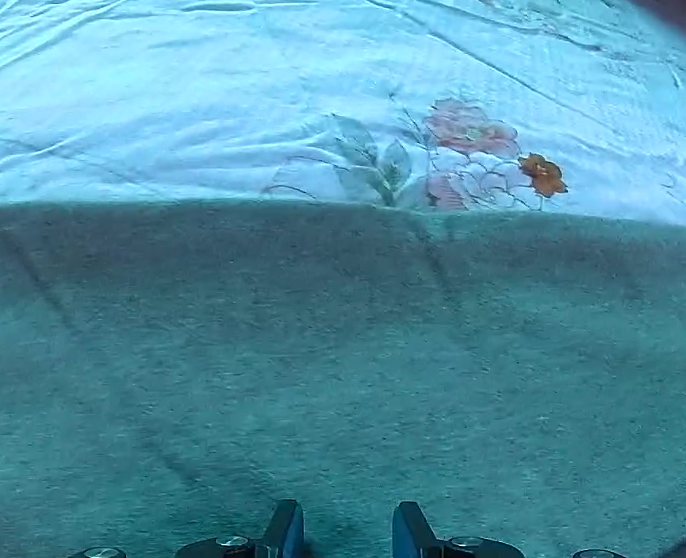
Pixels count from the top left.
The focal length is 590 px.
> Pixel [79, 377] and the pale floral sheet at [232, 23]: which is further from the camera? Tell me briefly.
It's the pale floral sheet at [232, 23].
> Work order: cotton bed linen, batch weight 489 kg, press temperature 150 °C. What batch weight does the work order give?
The work order gives a batch weight of 489 kg.
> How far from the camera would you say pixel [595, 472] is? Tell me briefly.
It's roughly 0.191m from the lens.
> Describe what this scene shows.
The dark tips of a gripper point in from the bottom edge, over a plain grey-green surface that looks like fabric. Beyond it lies a pale, wrinkled cloth printed with flowers and leaves. The whole picture has a blue-green tint.
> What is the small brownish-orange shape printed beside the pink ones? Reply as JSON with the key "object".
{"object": "flower"}
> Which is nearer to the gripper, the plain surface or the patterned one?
The plain grey-green surface is nearer to the gripper, with the patterned cloth beyond it.
